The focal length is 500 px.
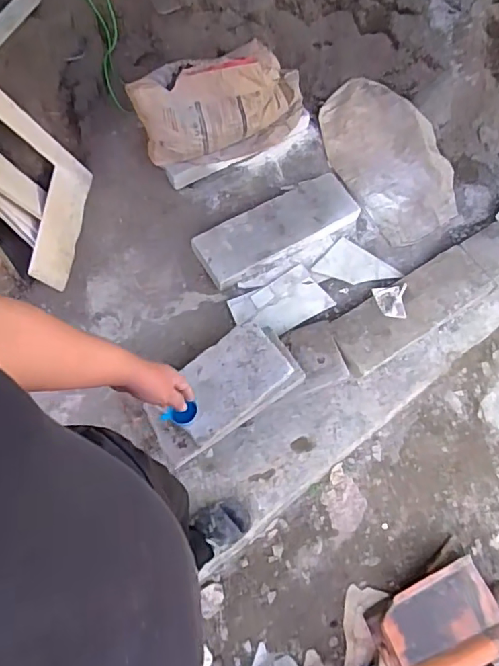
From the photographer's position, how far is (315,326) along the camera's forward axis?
63.87 inches

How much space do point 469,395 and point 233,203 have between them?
3.479ft

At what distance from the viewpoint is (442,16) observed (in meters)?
1.93

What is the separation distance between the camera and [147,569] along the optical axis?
35.3 cm

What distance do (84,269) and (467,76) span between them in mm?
1689

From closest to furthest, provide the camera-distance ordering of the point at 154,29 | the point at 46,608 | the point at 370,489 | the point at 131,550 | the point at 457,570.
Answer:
the point at 46,608, the point at 131,550, the point at 457,570, the point at 370,489, the point at 154,29

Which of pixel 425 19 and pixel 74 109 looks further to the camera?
pixel 425 19

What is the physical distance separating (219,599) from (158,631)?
4.041ft

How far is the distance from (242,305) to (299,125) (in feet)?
2.52

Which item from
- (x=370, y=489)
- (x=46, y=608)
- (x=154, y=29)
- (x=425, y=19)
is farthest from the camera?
(x=425, y=19)

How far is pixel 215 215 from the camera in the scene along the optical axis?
1802 millimetres

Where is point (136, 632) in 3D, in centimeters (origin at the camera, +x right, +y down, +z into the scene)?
(-6.6, 17.6, 32.7)

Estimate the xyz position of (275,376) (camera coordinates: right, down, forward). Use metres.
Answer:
(0.074, 0.108, 1.392)

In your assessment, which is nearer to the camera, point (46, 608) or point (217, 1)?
point (46, 608)

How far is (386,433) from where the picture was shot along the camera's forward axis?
1603mm

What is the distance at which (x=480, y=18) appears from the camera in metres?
1.88

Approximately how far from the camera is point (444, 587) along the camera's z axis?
1.34 m

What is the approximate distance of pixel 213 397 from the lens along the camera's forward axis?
1.37m

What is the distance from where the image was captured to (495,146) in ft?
6.18

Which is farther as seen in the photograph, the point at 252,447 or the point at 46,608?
the point at 252,447

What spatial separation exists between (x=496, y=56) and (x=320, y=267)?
119.8 centimetres

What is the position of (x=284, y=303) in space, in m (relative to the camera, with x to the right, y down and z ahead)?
(0.123, -0.111, 1.682)

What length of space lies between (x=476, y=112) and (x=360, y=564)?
170.4cm
